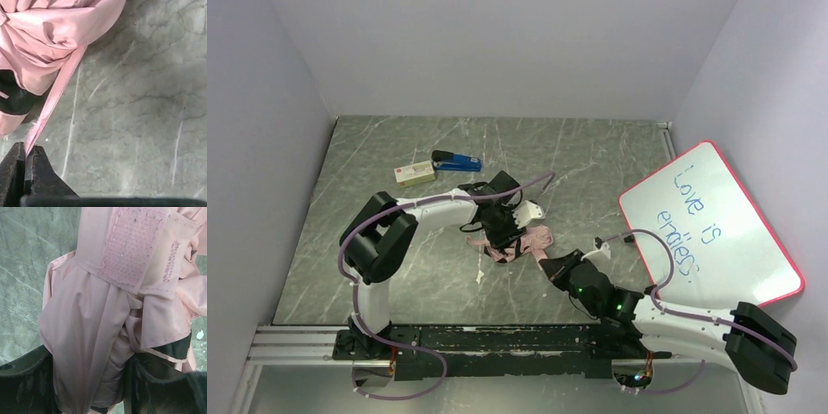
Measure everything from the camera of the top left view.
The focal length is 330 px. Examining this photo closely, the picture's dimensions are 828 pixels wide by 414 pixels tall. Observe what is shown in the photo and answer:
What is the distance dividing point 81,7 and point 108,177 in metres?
0.096

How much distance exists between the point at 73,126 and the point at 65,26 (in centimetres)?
7.9

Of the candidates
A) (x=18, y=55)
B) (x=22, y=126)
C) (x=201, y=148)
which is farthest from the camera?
(x=22, y=126)

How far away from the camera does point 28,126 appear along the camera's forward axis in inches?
9.92

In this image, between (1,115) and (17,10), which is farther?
(1,115)

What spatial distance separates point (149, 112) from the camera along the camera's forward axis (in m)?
0.176

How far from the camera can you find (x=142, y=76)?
181 millimetres

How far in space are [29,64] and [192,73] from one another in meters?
0.084

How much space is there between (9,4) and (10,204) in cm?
11.0

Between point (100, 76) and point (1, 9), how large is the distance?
70mm

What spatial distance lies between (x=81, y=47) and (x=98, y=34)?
1.2cm

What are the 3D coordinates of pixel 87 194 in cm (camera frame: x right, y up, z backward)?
(-1.1, -5.6, -20.7)

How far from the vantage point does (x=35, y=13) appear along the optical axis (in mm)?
155

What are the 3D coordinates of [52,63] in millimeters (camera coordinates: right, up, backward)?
(-28, 22, -182)

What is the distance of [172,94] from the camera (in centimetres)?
16.8

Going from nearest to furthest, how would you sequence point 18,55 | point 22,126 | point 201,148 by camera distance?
point 201,148
point 18,55
point 22,126

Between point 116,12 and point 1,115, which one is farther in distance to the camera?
point 1,115

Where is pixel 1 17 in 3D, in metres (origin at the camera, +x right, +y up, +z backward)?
(-0.051, 0.043, -0.161)

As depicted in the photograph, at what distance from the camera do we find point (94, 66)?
0.669 ft

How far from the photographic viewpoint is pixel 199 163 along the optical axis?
6.21 inches

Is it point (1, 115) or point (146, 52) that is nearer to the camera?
point (146, 52)

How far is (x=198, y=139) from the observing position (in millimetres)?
159

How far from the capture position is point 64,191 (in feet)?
0.293
